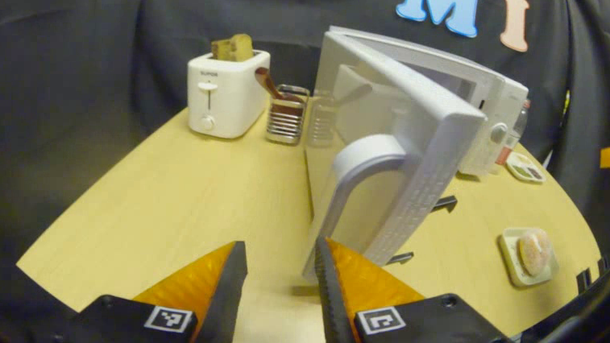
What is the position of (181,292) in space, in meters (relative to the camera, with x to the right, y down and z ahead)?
(-0.050, 0.061, 0.090)

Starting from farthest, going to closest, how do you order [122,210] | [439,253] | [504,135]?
[504,135]
[439,253]
[122,210]

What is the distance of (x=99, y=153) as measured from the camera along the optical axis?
23.43 inches

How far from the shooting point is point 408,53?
36.1cm

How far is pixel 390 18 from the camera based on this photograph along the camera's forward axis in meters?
0.709

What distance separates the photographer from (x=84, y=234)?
0.231 meters

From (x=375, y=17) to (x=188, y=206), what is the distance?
85.0 centimetres

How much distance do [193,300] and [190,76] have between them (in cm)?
44.7

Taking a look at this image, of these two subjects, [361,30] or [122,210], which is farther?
[361,30]

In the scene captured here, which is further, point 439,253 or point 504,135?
point 504,135

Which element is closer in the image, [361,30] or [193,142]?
[193,142]

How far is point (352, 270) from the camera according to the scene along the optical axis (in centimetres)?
11.7

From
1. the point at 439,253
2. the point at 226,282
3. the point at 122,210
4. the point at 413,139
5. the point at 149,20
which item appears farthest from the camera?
the point at 149,20

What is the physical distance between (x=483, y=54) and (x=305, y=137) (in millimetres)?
917

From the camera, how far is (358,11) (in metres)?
0.688

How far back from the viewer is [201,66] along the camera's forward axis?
400mm

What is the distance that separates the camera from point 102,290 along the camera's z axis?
18.6cm

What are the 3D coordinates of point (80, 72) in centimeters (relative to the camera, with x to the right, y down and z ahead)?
(-59.2, -27.5, 43.6)

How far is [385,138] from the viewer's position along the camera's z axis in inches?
5.81

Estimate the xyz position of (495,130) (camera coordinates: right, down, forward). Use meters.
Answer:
(0.407, -0.081, 0.431)

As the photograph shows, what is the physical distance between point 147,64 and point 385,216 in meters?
0.869

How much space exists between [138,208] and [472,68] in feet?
1.988

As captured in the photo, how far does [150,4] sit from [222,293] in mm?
911
